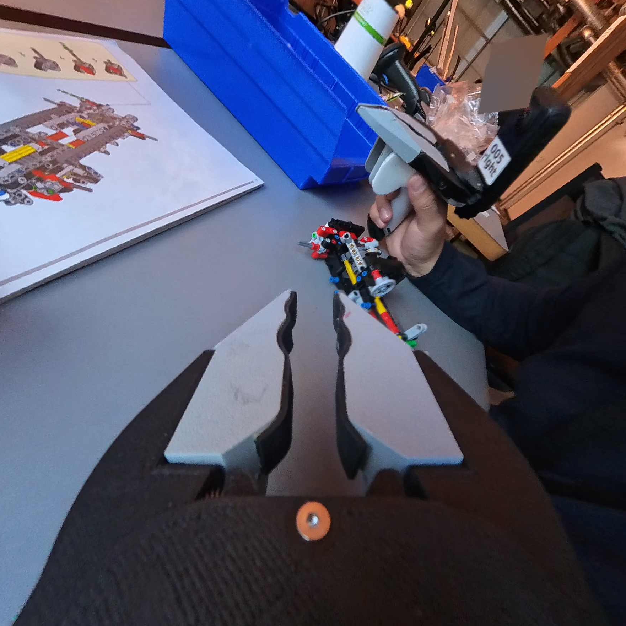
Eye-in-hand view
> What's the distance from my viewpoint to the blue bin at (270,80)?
12.6 in.
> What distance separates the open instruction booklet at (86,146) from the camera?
8.3 in.
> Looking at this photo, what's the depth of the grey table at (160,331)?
6.7 in.
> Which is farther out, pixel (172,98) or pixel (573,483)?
Pixel (172,98).
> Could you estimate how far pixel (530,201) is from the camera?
179.2 in.
